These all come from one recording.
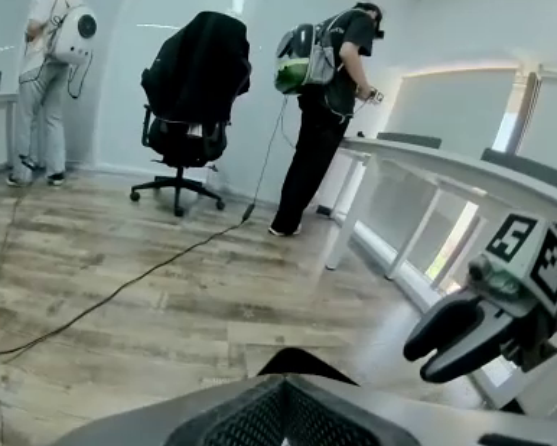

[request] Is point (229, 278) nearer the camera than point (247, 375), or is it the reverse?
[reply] Point (247, 375).
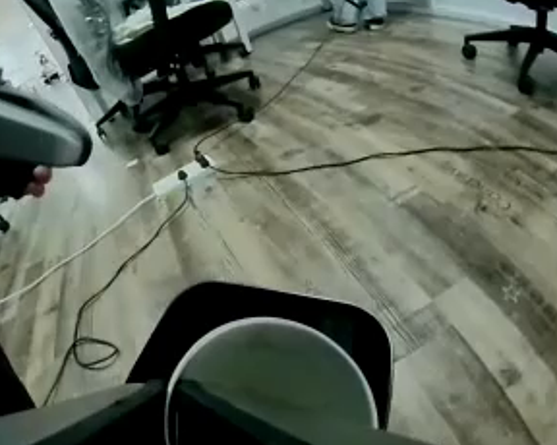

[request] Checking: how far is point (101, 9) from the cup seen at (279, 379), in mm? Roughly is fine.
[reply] ~1245mm.
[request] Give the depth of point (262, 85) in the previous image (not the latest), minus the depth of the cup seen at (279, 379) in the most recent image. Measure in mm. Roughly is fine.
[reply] 1889mm.
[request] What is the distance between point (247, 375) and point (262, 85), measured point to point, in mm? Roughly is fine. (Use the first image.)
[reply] ~2310mm.
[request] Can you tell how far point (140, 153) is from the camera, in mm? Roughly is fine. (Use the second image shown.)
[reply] ~1214mm.
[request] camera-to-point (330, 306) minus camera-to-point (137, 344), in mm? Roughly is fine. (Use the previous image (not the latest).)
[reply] ~451mm.
